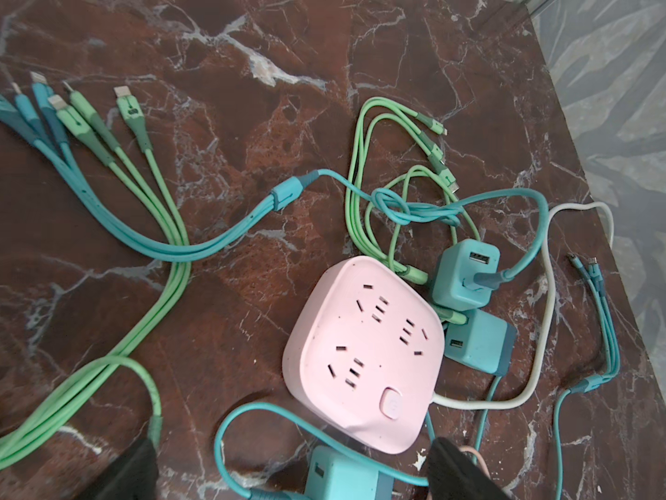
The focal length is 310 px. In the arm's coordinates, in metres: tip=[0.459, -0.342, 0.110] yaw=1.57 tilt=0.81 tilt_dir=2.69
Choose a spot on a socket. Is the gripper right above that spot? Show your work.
Socket: pixel (363, 350)
Where the gripper would land: (218, 412)
Gap right in the picture ≈ 0.079 m
Gap up in the picture ≈ 0.032 m
Picture right, in the arm's axes = (cos(yaw), sin(yaw)) = (cos(1.57), sin(1.57)) = (0.001, 1.000)
Picture up, in the arm's axes = (-sin(yaw), cos(yaw)) = (-1.000, 0.001)
Move = gap right × picture right + gap up × picture up = 0.079 × (0.001, 1.000) + 0.032 × (-1.000, 0.001) = (-0.032, 0.079) m
Goal = tip + move = (0.459, -0.342) + (-0.032, 0.079) = (0.427, -0.263) m
Distance to move = √((-0.032)² + 0.079²) = 0.085 m
Lined up (within 0.02 m)? 0.085 ≥ 0.02, so no
